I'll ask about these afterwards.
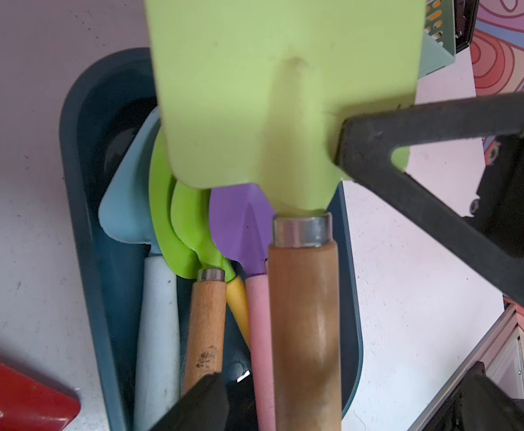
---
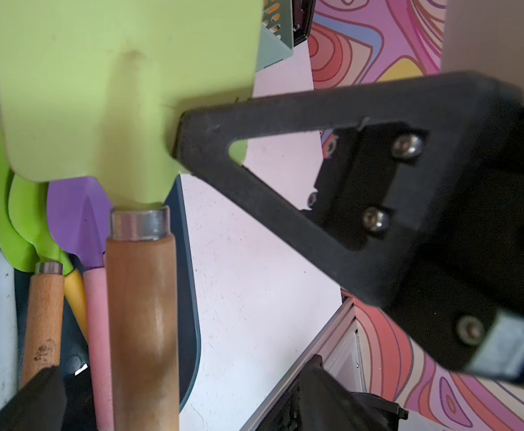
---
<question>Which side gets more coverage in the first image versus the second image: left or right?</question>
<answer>left</answer>
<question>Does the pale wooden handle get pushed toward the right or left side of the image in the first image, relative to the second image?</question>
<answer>right</answer>
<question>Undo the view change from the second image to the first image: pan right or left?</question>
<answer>right</answer>
